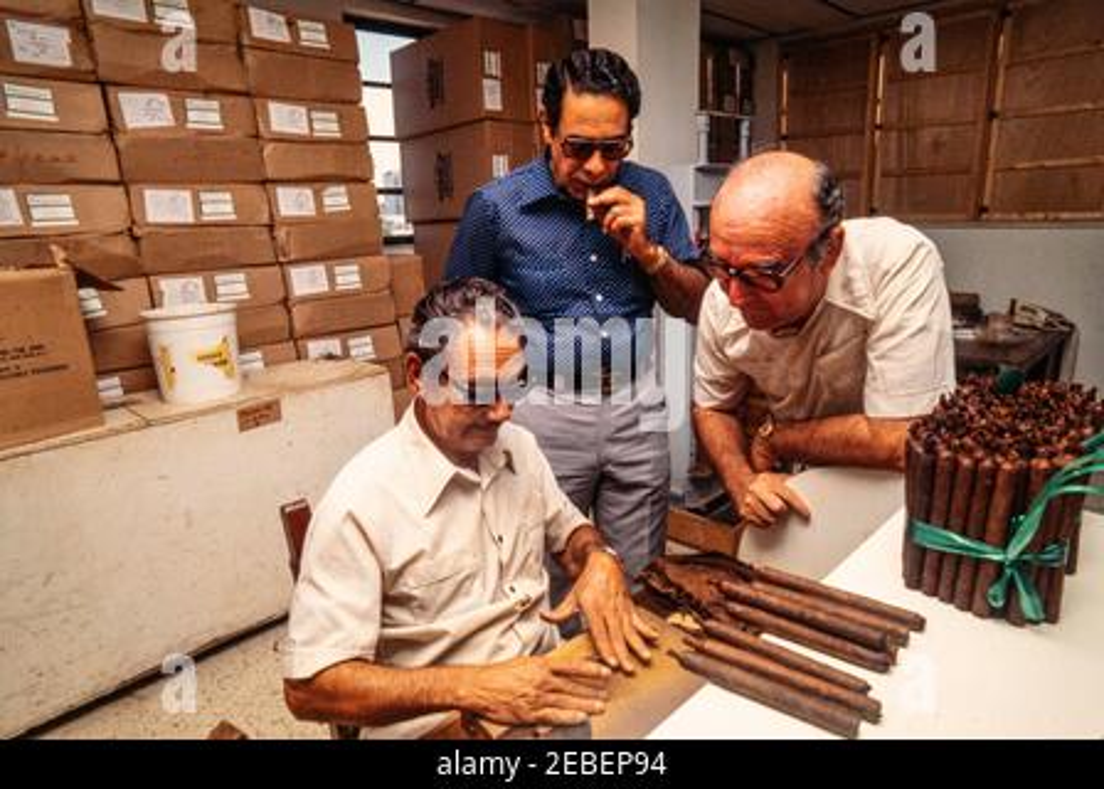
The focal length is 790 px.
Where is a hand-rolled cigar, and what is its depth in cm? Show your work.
Position in the image: (789, 676)
Endpoints: (686, 639), (880, 711)
Span in pixels = sqrt((880 - 686)^2 + (711 - 639)^2) = 207 px
Actual span: about 18.0 cm
Distance = focal length * actual span / span in pixels = 790 * 18.0 / 207 = 68.7 cm
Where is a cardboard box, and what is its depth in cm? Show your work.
Position in the image: (166, 62)
Endpoints: (92, 48), (245, 77)
Span in pixels = sqrt((245 - 92)^2 + (77 - 48)^2) = 156 px
Actual span: about 33.8 cm
Distance = focal length * actual span / span in pixels = 790 * 33.8 / 156 = 171.2 cm
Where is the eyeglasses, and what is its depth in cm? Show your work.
Position in the image: (757, 272)
Endpoints: (698, 267), (826, 235)
Span in pixels = sqrt((826 - 698)^2 + (267 - 235)^2) = 132 px
Actual span: about 16.7 cm
Distance = focal length * actual span / span in pixels = 790 * 16.7 / 132 = 99.9 cm
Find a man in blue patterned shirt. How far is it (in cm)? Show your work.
Position in the image: (590, 297)
Endpoints: (565, 60), (629, 573)
Span in pixels = sqrt((629 - 565)^2 + (573 - 60)^2) = 517 px
Actual span: about 92.8 cm
Distance = focal length * actual span / span in pixels = 790 * 92.8 / 517 = 141.8 cm
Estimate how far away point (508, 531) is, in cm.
108.6
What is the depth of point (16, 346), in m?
1.453
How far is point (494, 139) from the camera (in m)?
2.454
